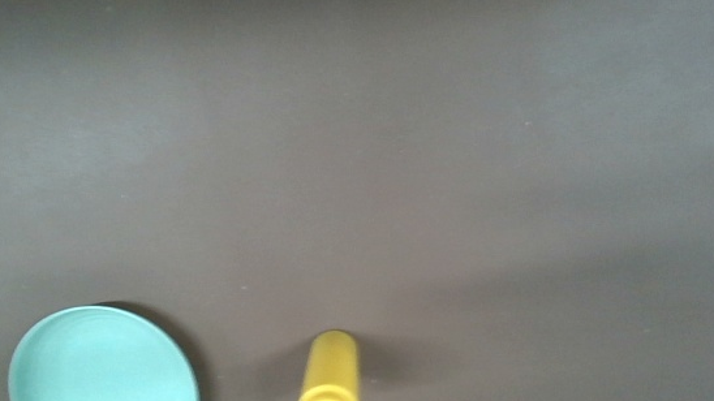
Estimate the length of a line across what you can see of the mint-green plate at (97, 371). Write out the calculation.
Physical size ~ 19.8 cm
Edge pixels: (9, 386), (197, 393)
Size in pixels = sqrt((197 - 9)**2 + (393 - 386)**2) = 188 px
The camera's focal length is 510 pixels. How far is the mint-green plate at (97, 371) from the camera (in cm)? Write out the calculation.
Depth = focal length * physical size / size in pixels = 510 * 19.8 / 188 = 53.7 cm
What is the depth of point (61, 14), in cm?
46.8
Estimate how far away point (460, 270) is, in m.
0.498
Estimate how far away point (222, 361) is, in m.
0.533
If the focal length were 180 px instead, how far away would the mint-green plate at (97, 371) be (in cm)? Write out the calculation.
Depth = focal length * physical size / size in pixels = 180 * 19.8 / 188 = 19.0 cm
